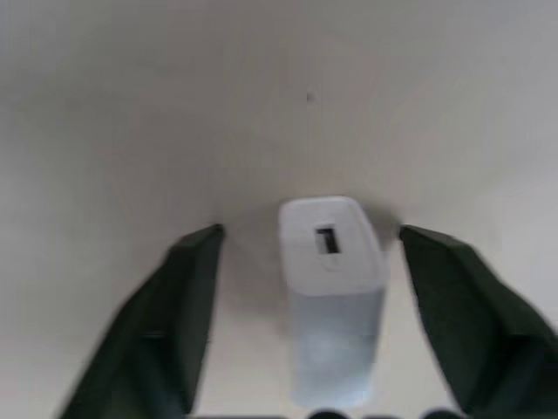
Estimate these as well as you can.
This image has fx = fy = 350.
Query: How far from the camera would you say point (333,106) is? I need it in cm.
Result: 8.1 cm
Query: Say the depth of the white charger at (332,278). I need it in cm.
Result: 8.2 cm
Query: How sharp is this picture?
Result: The picture is blurry, with soft edges and little fine detail.
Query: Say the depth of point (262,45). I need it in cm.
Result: 7.2 cm
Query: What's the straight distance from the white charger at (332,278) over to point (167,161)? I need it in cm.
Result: 5.0 cm
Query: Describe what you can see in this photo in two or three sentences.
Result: A small white block-shaped object with a dark rectangular slot in its end, which looks like a USB charger, is on a plain pale surface. Two dark gripper fingers are on either side of it. The rest of the surface is almost empty apart from a tiny dark speck.
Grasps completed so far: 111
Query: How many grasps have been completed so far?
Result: 111 grasps
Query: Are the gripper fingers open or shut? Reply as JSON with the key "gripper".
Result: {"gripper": "open"}
